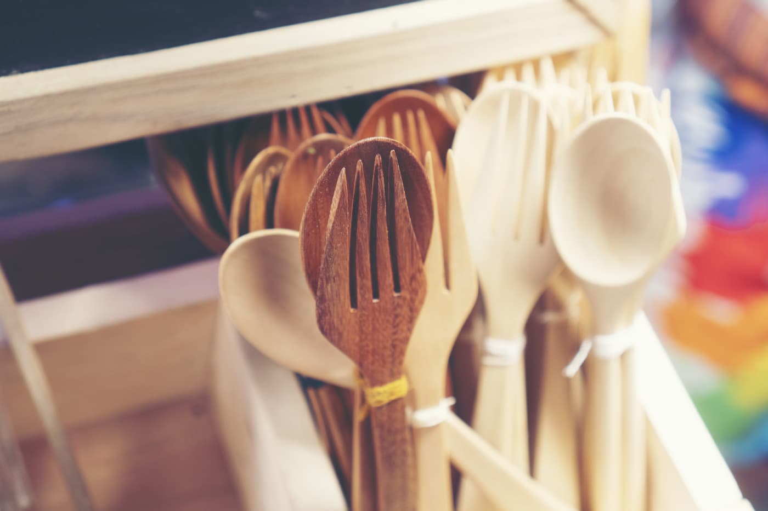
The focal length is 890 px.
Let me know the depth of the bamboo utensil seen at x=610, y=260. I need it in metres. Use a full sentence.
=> The distance between the lens and the bamboo utensil seen at x=610, y=260 is 0.317 m.
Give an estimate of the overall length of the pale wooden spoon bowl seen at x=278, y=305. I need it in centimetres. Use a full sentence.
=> Judging from the image, the pale wooden spoon bowl seen at x=278, y=305 is about 6.3 cm long.
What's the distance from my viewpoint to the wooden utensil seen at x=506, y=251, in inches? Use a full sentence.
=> The estimated depth of the wooden utensil seen at x=506, y=251 from the camera is 13.1 in.
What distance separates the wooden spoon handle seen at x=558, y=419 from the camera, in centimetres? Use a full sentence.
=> The wooden spoon handle seen at x=558, y=419 has a depth from the camera of 35.4 cm.
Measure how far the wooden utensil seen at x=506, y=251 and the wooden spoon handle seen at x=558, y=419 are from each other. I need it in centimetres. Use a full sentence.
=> A string stretched from the wooden utensil seen at x=506, y=251 to the wooden spoon handle seen at x=558, y=419 would measure 7.5 cm.
